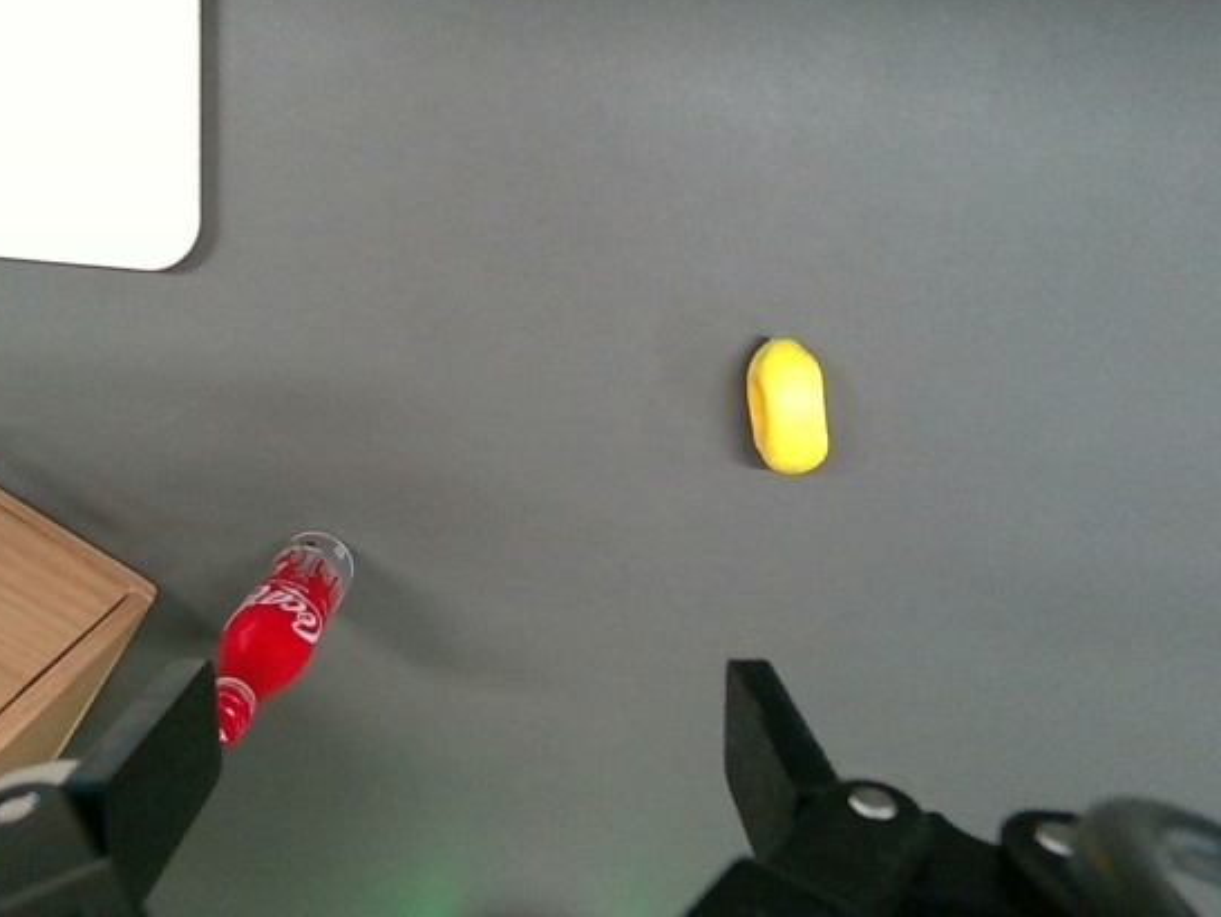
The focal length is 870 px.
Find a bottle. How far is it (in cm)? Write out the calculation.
Position in the image: (269, 638)
Edge pixels: (235, 611), (307, 660)
Apparent span = sqrt((307 - 235)^2 + (660 - 611)^2) = 87 px
Physical span: about 5.1 cm
Depth = focal length * physical span / apparent span = 870 * 5.1 / 87 = 51.0 cm
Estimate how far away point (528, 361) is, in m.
0.569
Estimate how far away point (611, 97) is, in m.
0.527
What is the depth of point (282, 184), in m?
0.548
